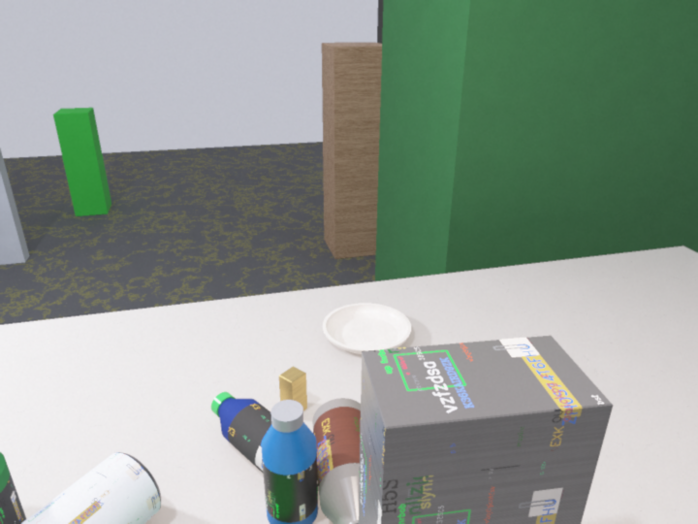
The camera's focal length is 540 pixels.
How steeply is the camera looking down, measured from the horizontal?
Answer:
25 deg
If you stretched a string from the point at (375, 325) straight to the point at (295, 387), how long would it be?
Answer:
24.8 cm
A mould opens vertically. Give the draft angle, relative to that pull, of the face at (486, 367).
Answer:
90 deg
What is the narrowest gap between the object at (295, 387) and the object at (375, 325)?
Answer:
11.9 cm
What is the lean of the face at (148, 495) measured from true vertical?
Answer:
19 deg
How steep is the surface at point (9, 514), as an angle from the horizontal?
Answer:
90 deg
